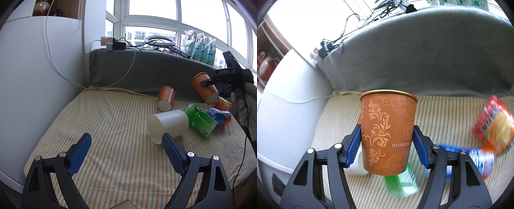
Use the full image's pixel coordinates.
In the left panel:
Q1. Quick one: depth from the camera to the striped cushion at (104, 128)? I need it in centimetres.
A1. 26 centimetres from the camera.

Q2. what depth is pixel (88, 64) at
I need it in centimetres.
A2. Looks like 46 centimetres.

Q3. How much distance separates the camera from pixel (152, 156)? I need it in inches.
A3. Around 8 inches.

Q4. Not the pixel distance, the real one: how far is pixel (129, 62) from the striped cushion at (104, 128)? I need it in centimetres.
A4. Around 31 centimetres, point to point.

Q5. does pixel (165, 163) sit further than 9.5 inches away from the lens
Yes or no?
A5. no

